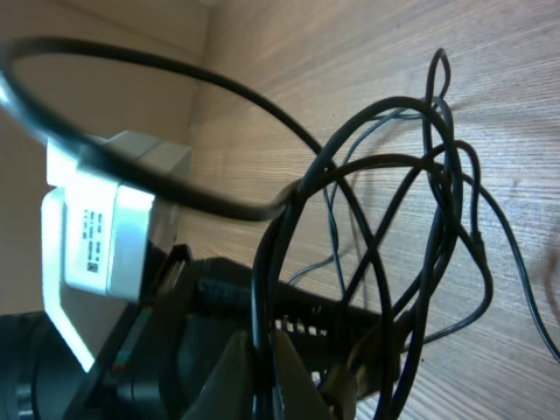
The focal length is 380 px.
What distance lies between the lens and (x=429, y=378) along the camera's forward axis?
0.265 meters

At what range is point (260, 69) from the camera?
57.9 centimetres

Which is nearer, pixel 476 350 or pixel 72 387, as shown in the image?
pixel 72 387

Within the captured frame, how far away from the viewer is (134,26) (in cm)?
76.9

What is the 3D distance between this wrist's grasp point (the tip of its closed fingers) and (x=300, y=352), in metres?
0.040

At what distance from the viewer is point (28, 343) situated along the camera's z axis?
14.2 centimetres

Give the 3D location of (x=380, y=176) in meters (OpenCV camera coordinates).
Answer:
(0.087, -0.029, 0.332)

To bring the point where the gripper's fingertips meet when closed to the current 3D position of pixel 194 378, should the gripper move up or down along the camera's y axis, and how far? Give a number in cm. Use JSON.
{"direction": "down", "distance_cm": 1.9}

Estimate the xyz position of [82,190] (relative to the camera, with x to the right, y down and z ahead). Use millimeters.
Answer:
(-53, -5, 99)

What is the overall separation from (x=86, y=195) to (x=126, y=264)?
2.2 cm

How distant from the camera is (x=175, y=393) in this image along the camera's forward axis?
0.114 metres

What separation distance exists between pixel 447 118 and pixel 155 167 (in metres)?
0.242

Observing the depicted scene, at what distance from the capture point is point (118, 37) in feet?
2.476

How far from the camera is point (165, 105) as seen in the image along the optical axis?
2.703 ft

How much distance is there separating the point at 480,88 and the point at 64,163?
267mm

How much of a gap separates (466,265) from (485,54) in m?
0.146

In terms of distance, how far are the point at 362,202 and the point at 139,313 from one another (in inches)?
9.78

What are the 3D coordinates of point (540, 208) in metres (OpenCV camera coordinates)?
(0.150, -0.001, 0.223)

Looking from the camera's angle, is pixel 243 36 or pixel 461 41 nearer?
pixel 461 41

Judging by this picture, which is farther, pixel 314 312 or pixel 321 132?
pixel 321 132

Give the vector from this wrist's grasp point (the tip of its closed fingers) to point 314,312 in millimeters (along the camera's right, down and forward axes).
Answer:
(18, 6, 55)

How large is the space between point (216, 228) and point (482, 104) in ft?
1.482

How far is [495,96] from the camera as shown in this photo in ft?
0.840

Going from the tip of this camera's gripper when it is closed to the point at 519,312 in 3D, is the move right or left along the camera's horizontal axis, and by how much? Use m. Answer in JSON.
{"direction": "right", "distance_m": 0.143}

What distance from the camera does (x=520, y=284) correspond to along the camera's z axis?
0.225m

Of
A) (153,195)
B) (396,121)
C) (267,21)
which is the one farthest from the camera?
(267,21)

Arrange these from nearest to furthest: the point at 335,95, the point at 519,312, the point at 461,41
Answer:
the point at 519,312 < the point at 461,41 < the point at 335,95
